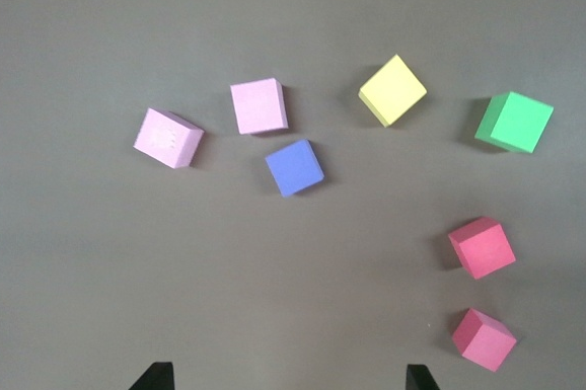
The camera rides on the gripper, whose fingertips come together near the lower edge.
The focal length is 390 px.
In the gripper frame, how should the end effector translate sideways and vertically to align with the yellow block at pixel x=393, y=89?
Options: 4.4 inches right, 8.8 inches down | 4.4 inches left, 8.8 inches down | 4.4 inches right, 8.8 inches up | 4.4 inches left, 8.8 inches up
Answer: 4.4 inches right, 8.8 inches up
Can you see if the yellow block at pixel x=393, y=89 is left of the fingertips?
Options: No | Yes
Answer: No
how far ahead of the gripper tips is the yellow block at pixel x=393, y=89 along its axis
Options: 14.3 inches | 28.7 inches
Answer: 14.3 inches
